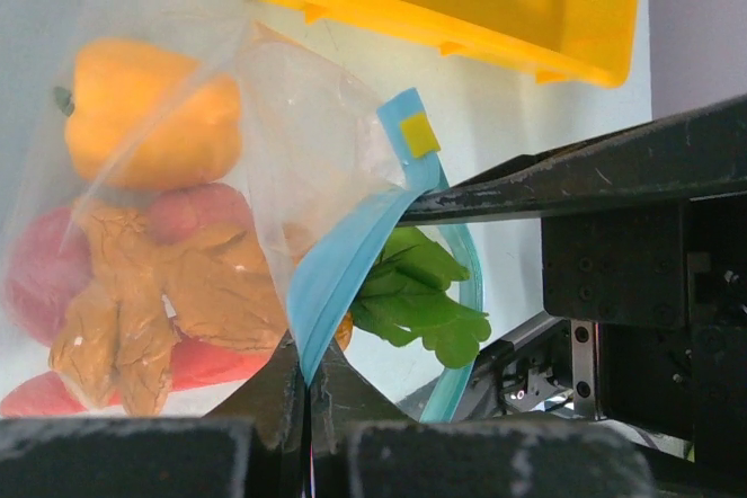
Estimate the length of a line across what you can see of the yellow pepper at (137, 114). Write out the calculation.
Physical size ≈ 8.1 cm
Edges: (68, 114), (240, 114)
Size in pixels = 240 − 68 = 172 px
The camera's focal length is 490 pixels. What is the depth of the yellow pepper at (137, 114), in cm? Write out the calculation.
Distance from the camera = focal length × physical size ÷ size in pixels = 490 × 8.1 ÷ 172 = 23.1 cm
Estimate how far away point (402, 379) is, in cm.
42.9
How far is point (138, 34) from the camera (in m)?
0.278
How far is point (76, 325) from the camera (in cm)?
21.6
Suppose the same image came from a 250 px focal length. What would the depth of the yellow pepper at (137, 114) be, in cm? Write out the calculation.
Distance from the camera = focal length × physical size ÷ size in pixels = 250 × 8.1 ÷ 172 = 11.8 cm
